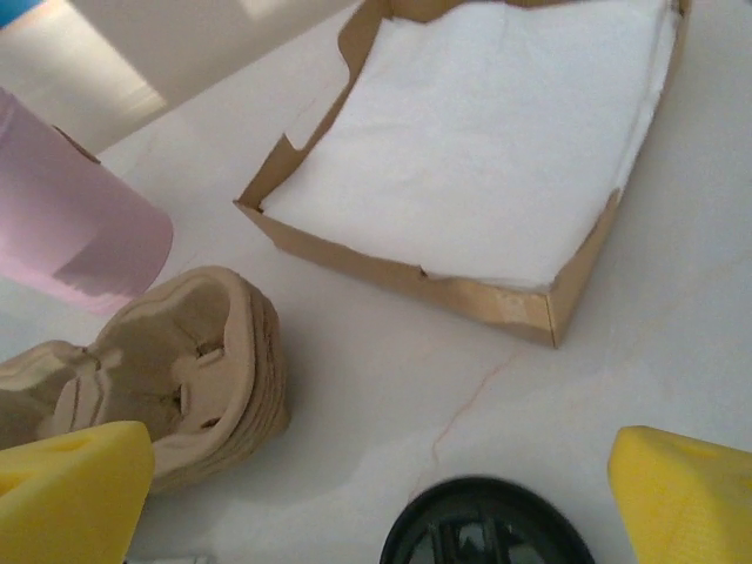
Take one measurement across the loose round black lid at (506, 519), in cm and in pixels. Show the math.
Physical size ~ 6.9 cm
Endpoints: (396, 519), (566, 519)
Apparent size = 566 - 396 = 170 px
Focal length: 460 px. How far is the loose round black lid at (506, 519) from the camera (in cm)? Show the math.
Distance from the camera = focal length * physical size / apparent size = 460 * 6.9 / 170 = 18.7 cm
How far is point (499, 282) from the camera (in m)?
0.203
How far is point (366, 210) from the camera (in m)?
0.278
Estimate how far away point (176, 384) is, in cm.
27.7
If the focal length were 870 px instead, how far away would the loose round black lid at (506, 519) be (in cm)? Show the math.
Distance from the camera = focal length * physical size / apparent size = 870 * 6.9 / 170 = 35.3 cm
